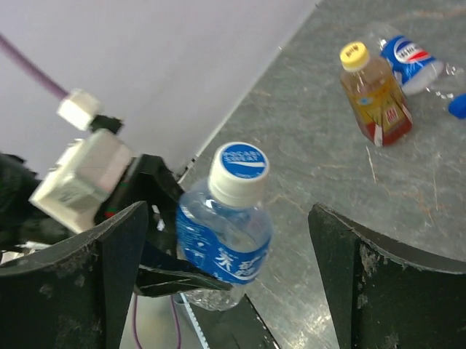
Determine whether the blue label near (406,58) is within 40 inches of the end-effector fingertips.
1: Yes
2: No
1

how far in front of the tool tip is the yellow cap, along the approach
1: 9.4 inches
2: 4.3 inches
1

Operator check: the yellow cap left or right of TCP?
1: right
2: left
1

